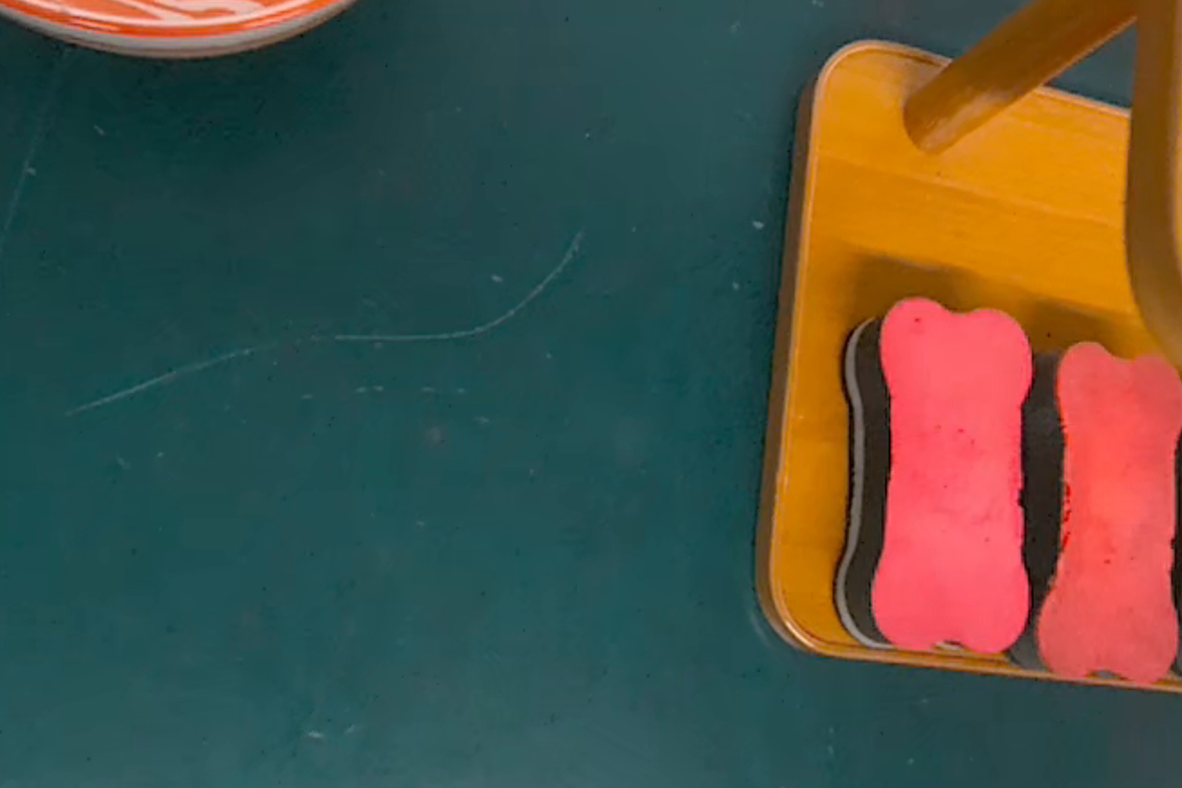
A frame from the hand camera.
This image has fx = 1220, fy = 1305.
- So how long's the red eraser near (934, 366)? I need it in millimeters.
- 69 millimetres
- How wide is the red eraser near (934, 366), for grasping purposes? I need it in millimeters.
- 37 millimetres
